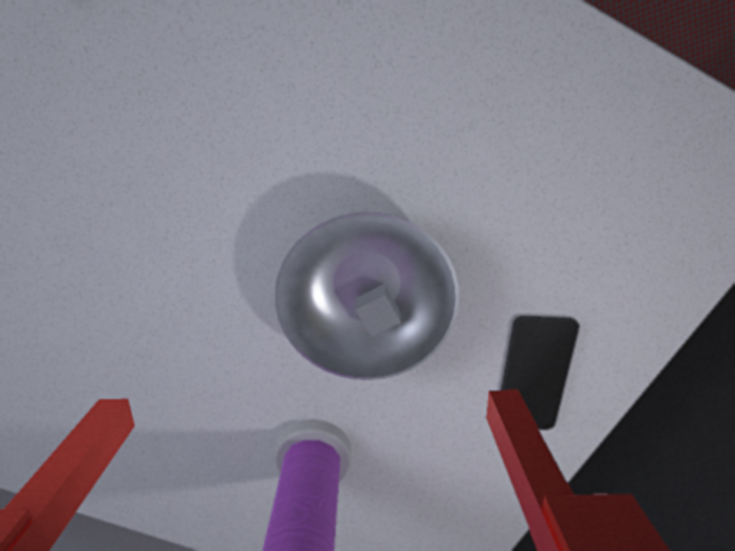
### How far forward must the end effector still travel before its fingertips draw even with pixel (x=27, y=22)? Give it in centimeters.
Roughly 32.0 cm.

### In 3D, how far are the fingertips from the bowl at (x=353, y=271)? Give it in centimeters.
About 32.2 cm.

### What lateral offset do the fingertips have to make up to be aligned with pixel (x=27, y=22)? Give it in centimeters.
26.2 cm left.

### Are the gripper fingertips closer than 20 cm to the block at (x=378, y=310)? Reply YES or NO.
NO.

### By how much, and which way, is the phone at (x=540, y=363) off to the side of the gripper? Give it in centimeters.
Approximately 21.0 cm right.

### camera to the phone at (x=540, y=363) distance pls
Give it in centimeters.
Looks like 49.5 cm.

